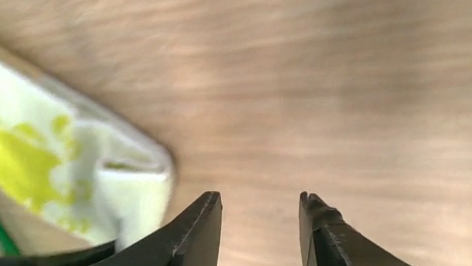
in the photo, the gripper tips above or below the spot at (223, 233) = above
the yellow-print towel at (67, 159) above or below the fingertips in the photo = above
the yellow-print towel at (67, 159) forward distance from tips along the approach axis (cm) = 8
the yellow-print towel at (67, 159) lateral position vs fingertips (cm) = left by 13
